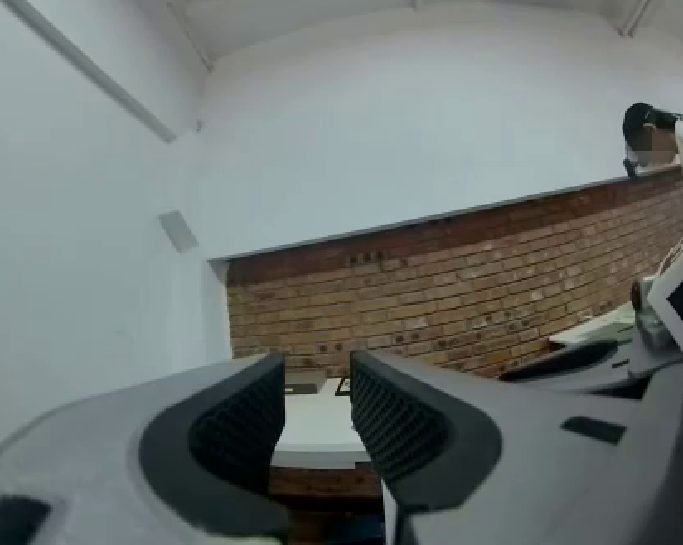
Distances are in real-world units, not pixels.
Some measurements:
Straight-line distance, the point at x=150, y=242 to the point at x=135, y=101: 28.9 inches.
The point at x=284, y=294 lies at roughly 51.0 inches from the camera.
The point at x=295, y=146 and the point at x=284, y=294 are 31.5 inches apart.
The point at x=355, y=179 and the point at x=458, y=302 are 30.2 inches apart.
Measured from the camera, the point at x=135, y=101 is 31.9 inches away.
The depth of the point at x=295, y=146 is 47.8 inches.
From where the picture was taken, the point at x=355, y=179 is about 45.1 inches away.
